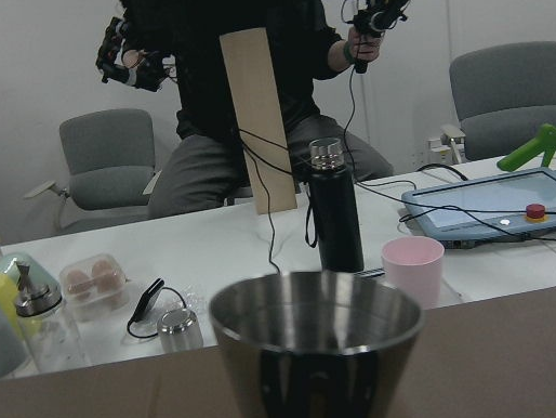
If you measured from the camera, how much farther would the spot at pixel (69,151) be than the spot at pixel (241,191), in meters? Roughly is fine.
around 0.8 metres
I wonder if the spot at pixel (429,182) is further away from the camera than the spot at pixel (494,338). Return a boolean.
true
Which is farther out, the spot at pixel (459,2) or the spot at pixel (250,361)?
the spot at pixel (459,2)
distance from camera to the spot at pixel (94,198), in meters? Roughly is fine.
around 2.2 metres
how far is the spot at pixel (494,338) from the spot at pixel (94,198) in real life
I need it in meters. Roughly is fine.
around 2.0 metres
